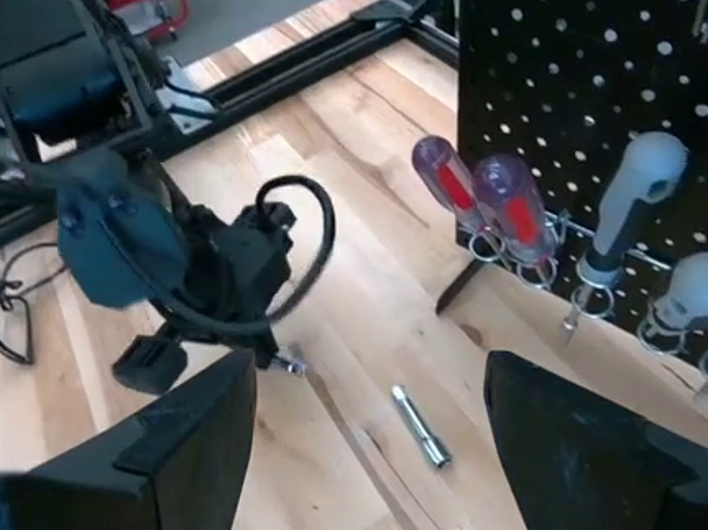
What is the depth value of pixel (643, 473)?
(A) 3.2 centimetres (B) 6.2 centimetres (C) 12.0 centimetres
B
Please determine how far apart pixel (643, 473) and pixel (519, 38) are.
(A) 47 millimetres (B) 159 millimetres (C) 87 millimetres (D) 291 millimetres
D
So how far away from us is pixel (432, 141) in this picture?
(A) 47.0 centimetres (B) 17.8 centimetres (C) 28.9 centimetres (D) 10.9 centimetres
C
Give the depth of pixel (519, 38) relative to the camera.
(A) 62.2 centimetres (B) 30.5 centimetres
B
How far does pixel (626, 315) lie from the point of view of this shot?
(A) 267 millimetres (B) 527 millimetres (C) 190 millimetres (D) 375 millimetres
D
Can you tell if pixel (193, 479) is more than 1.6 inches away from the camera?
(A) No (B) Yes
B
